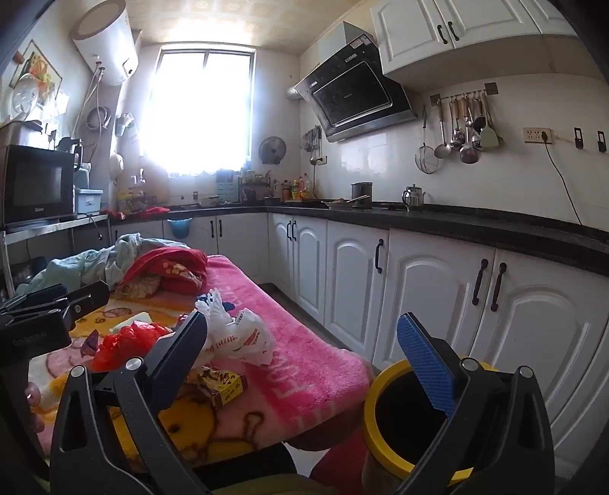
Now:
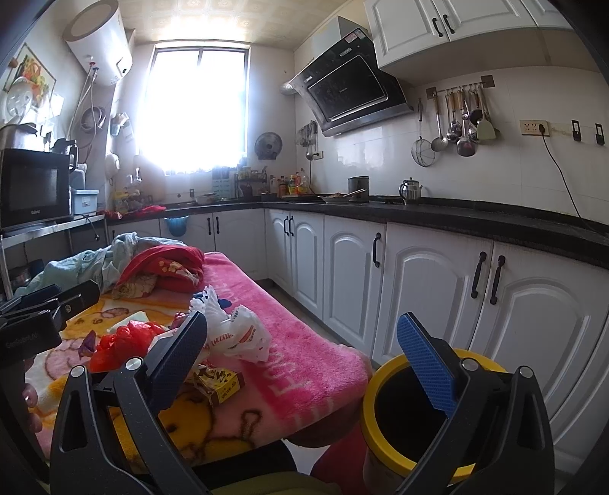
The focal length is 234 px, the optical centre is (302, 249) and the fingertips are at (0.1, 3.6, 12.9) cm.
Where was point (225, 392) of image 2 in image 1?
[228, 393]
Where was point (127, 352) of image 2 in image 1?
[129, 352]
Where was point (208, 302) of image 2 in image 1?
[213, 304]
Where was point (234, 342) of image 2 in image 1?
[238, 345]
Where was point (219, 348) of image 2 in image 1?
[223, 350]
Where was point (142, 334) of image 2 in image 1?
[146, 335]
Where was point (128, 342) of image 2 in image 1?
[132, 342]
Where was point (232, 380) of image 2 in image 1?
[235, 383]
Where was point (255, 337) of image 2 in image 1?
[259, 340]
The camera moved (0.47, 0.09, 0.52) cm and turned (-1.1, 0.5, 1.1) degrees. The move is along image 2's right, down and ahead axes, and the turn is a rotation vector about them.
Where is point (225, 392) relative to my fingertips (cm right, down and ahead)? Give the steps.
Same point in image 1: (228, 393)
Lens distortion: too large to triangulate
Depth by eye ≈ 21.9 cm
Right of the camera ≈ -8.8 cm
Down from the camera ≈ 16.1 cm
Offset = (right, down, depth) − fingertips = (-8.8, 16.1, 21.9) − (0.1, 3.6, 12.9) = (-8.9, 12.5, 9.0) cm
If I closed now, would that point be between the fingertips? no
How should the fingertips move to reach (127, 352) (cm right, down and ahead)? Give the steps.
Same point in image 1: (129, 352)
Lens distortion: too large to triangulate
Depth by eye ≈ 22.1 cm
Right of the camera ≈ -23.2 cm
Down from the camera ≈ 13.5 cm
Offset = (right, down, depth) − fingertips = (-23.2, 13.5, 22.1) − (0.1, 3.6, 12.9) = (-23.3, 9.9, 9.2) cm
If I closed now, would that point be between the fingertips? no
